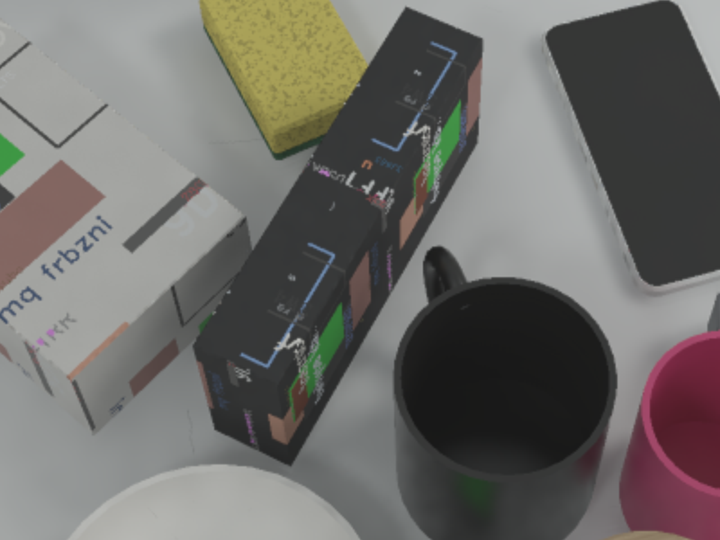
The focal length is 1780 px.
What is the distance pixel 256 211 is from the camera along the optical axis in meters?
0.839

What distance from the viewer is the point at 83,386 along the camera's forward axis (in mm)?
749

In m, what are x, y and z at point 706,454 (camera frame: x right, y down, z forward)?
(0.151, 0.080, 0.772)

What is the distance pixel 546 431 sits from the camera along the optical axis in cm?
77.9

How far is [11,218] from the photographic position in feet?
2.529

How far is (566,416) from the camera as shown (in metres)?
0.782

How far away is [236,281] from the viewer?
0.723m

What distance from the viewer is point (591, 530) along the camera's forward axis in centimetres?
76.2

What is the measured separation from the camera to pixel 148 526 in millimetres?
750

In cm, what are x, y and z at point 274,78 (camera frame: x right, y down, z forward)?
(-4.0, -9.1, 84.2)

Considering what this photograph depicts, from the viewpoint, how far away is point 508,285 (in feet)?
2.331
